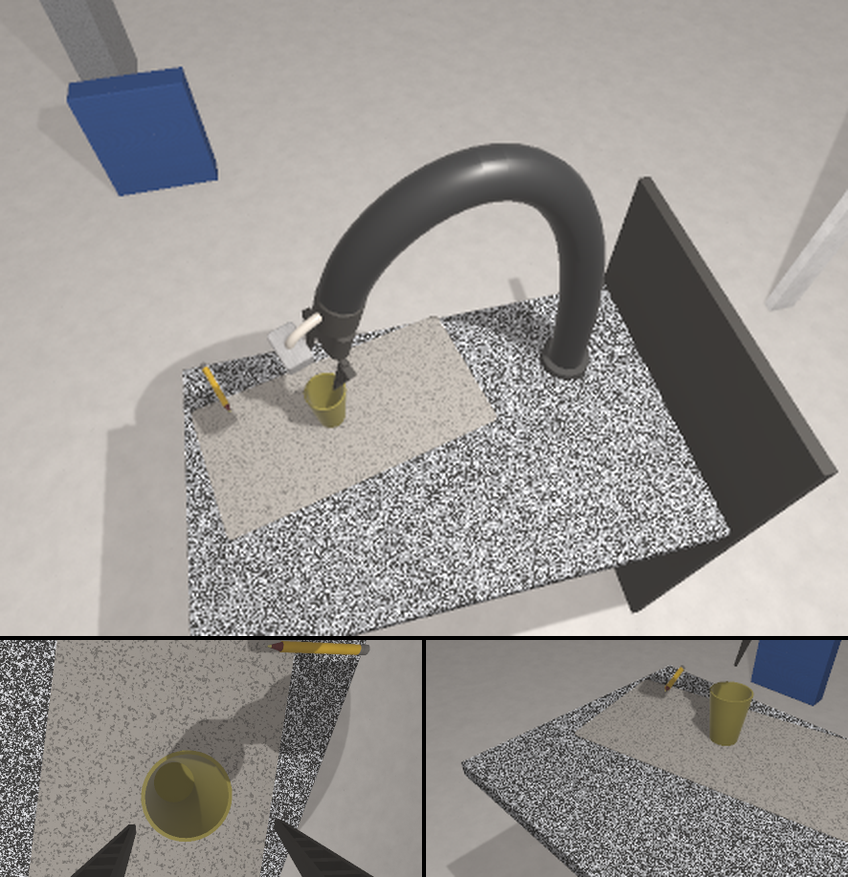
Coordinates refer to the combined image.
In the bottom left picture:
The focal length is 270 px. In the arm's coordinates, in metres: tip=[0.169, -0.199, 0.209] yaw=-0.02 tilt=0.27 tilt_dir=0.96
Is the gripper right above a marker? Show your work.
Marker: at (321, 648)
Spot straight below the gripper: (171, 785)
Gap right in the picture ≈ 0.172 m
Gap up in the picture ≈ 0.146 m
Picture right, in the arm's axes = (cos(yaw), sin(yaw)) = (cos(-0.02), sin(-0.02)) = (1.000, -0.020)
Picture up, in the arm's axes = (-sin(yaw), cos(yaw)) = (0.020, 1.000)
Move = gap right × picture right + gap up × picture up = 0.172 × (1.000, -0.020) + 0.146 × (0.020, 1.000) = (0.175, 0.143) m
New position = tip + move = (0.169, -0.199) + (0.175, 0.143) = (0.344, -0.056) m
Distance to move = √(0.175² + 0.143²) = 0.226 m
Lined up (within 0.02 m)? 0.226 ≥ 0.02, so no
